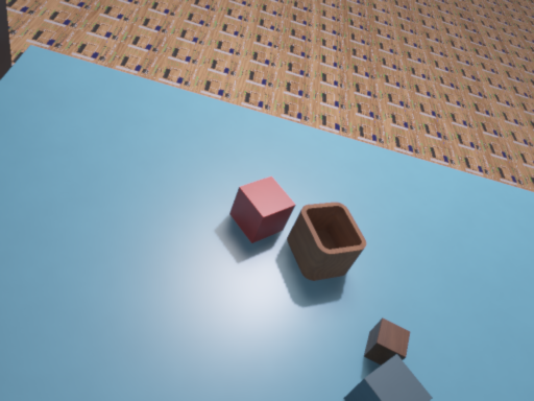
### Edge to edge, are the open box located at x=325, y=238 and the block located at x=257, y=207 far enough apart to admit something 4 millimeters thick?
yes

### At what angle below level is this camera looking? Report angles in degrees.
44°

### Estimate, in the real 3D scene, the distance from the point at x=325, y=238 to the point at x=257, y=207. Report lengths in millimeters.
119 millimeters

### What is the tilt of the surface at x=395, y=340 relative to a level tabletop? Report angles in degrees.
0°

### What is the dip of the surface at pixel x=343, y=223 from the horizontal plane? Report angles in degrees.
90°

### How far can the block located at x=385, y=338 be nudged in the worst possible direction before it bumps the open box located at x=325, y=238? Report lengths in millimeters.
79 millimeters

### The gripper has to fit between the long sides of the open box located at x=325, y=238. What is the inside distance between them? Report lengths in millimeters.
56 millimeters

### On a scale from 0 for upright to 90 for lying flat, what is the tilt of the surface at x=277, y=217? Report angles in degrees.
1°

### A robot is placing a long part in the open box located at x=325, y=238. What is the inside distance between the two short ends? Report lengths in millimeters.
63 millimeters

